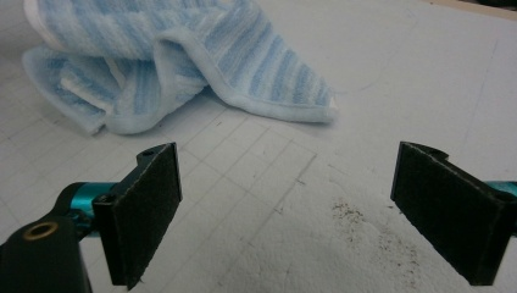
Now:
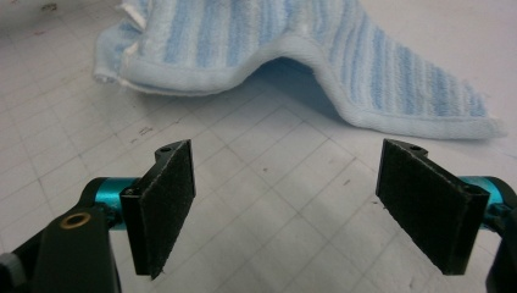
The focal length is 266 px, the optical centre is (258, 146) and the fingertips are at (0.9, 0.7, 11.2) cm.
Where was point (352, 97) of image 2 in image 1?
[232, 82]
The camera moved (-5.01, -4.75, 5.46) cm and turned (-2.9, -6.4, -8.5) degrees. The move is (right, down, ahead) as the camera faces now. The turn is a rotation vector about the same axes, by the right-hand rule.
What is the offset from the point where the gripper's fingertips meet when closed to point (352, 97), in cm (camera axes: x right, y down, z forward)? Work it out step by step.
Match in image 1: (232, 82)
Lens distortion: small
Without the rotation = (232, 82) rotated by (2.9, 6.4, 8.5) degrees = (272, 67)
Disparity in x = 272 - 352 = -80 px
Pixels from centre = 272 - 258 = 14 px
Depth = (focal length * move right - pixels from centre * move ahead) / disparity = (266 * (-5.01) - 14 * 5.46) / (-80) = (-1332.66 - 76.44) / (-80) = -1409.1 / (-80) = 17.6 cm
Right of the camera = (x - centre x) * depth / focal length = (352 - 258) * 17.6 / 266 = 6.2 cm
Down from the camera = (y - centre y) * depth / focal length = (97 - 146) * 17.6 / 266 = -3.2 cm
From the fingertips = (right, down, depth) - fingertips = (6.2, -3.2, 17.6) - (0.9, 0.7, 11.2) = (5.3, -3.9, 6.4) cm
Would closing now pinch that exact spot? no
